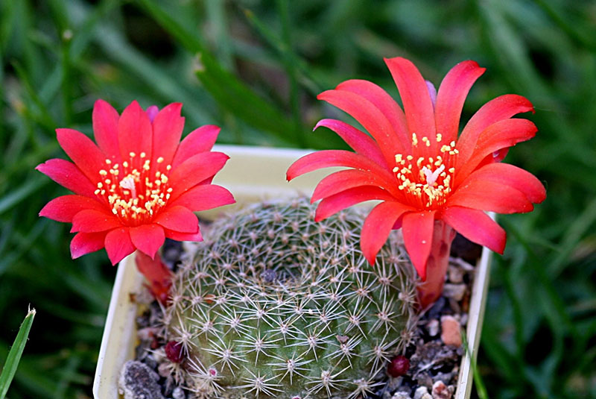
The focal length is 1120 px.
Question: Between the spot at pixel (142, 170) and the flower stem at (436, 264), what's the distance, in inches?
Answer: Roughly 2.2 in.

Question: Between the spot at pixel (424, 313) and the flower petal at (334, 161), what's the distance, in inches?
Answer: Roughly 1.6 in.

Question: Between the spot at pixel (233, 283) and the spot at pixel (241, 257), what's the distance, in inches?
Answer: Roughly 0.2 in.

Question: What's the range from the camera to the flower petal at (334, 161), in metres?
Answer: Roughly 0.185 m.

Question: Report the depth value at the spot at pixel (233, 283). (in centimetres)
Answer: Roughly 19.9 cm.

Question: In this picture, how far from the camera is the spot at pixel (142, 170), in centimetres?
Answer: Roughly 20.0 cm.

